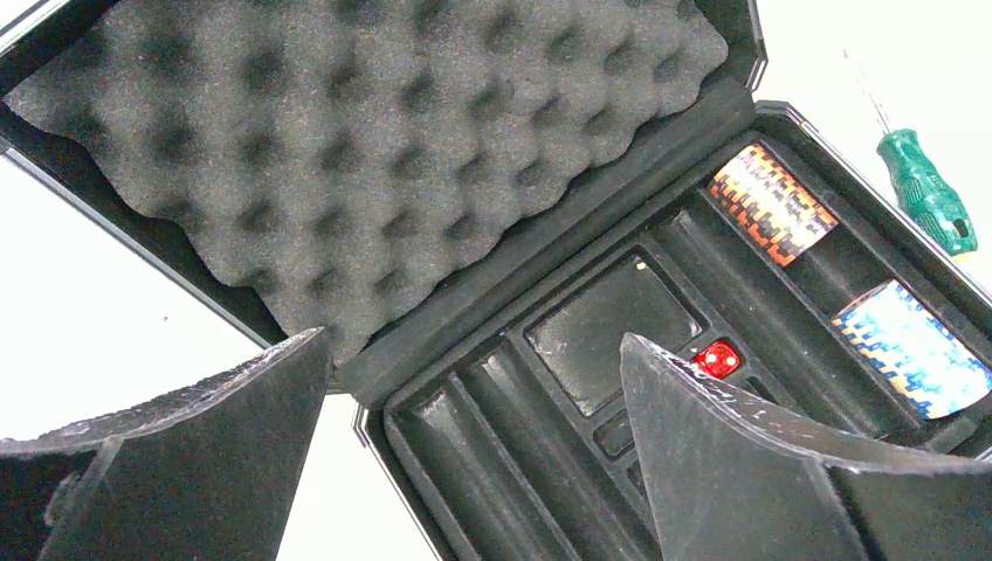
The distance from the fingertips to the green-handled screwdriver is 310 mm.
